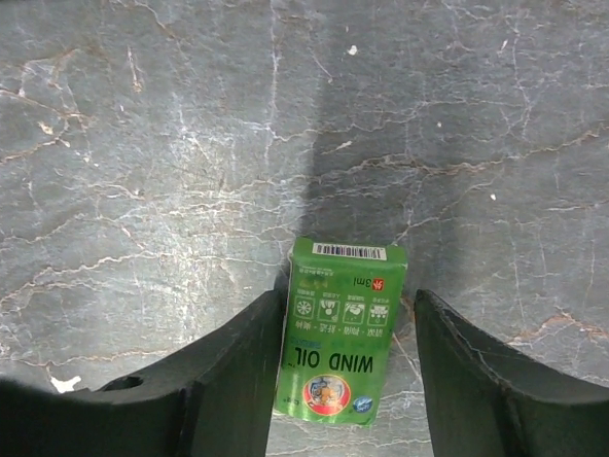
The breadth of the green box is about 3 cm.
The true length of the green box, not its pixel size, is 6 cm.
